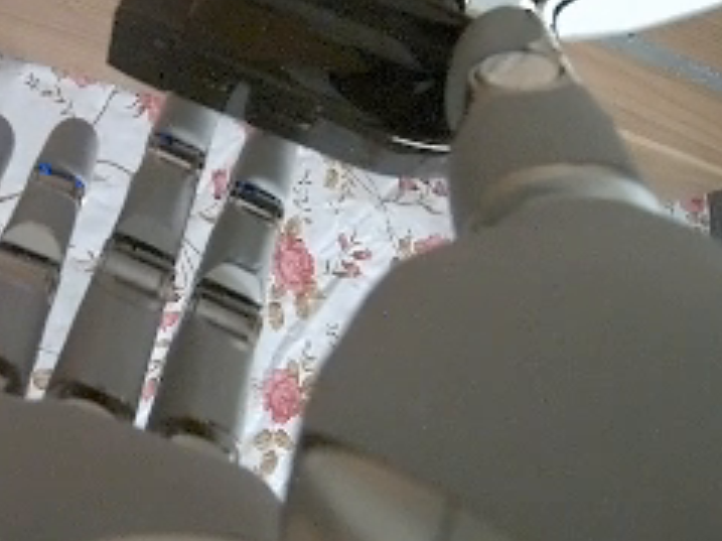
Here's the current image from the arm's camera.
The depth at the spot at pixel (385, 252) is 79.5 centimetres.
From the viewpoint of this photo, the spot at pixel (448, 497) is 5.3 centimetres away.
The spot at pixel (324, 176) sits 75.8 centimetres from the camera.
Looking through the camera, the spot at pixel (675, 176) is about 90.5 centimetres away.
